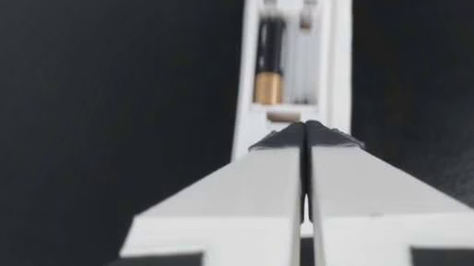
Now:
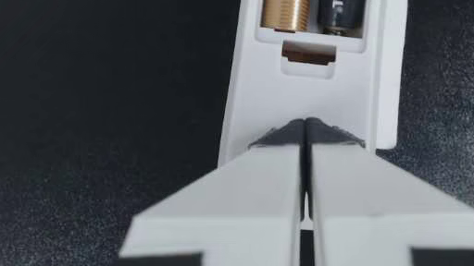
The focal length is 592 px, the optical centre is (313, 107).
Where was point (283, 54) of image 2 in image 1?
[267, 118]
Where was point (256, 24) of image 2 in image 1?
[250, 101]
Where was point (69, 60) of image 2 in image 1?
[130, 142]
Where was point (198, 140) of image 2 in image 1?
hidden
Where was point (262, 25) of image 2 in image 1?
[253, 101]
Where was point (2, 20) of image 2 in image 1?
[85, 120]
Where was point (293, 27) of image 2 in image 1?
[274, 101]
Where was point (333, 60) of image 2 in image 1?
[299, 121]
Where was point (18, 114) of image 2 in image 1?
[96, 180]
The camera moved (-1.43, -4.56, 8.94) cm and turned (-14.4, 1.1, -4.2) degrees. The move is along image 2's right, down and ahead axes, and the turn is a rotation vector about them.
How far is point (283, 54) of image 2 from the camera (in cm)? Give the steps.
Match in image 1: (267, 118)
Lens distortion: small
Without the rotation = (267, 118) rotated by (14.4, -1.1, 4.2) degrees = (259, -37)
Parallax in y = -37 - 54 = -91 px
Pixels from centre = -37 - 107 = -144 px
Depth = (focal length * move down - pixels from centre * move ahead) / parallax = (592 * (-4.56) - (-144) * 8.94) / (-91) = (-2699.52 - (-1287.36)) / (-91) = -1412.16 / (-91) = 15.5 cm
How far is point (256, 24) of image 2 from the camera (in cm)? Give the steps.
Match in image 1: (250, 101)
Lens distortion: small
Without the rotation = (250, 101) rotated by (14.4, -1.1, 4.2) degrees = (242, -57)
Parallax in y = -57 - 24 = -81 px
Pixels from centre = -57 - 107 = -164 px
Depth = (focal length * move down - pixels from centre * move ahead) / parallax = (592 * (-4.56) - (-164) * 8.94) / (-81) = (-2699.52 - (-1466.16)) / (-81) = -1233.36 / (-81) = 15.2 cm
